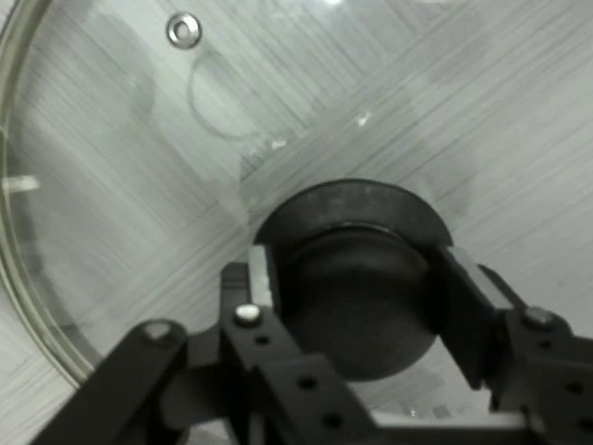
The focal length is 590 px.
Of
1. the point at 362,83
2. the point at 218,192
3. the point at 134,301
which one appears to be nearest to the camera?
the point at 362,83

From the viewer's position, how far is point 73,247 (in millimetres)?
223

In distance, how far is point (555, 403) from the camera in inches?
3.82

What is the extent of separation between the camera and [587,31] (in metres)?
0.18

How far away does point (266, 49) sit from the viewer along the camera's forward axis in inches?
7.21

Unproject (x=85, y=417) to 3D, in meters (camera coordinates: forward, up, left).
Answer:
(0.092, -0.031, 0.034)

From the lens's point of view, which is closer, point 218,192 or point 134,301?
point 218,192

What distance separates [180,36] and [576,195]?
0.14 m

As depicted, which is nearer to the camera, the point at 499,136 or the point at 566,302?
the point at 499,136

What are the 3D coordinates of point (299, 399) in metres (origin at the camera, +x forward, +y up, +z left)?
(0.094, -0.028, 0.000)

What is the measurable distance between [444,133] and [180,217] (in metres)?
0.10

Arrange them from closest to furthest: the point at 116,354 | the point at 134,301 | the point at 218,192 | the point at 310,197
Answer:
the point at 116,354, the point at 310,197, the point at 218,192, the point at 134,301

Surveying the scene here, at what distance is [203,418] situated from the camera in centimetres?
11.8

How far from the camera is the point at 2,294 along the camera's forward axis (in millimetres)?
238

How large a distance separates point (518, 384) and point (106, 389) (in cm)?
7.6

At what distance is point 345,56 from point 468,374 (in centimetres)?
9.8

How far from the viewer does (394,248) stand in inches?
6.16

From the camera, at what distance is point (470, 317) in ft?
0.49

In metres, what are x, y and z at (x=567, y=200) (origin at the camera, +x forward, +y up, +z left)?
(0.203, 0.007, -0.088)

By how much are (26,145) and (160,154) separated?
49 mm

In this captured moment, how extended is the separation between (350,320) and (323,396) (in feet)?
0.20

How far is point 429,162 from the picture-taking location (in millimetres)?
199
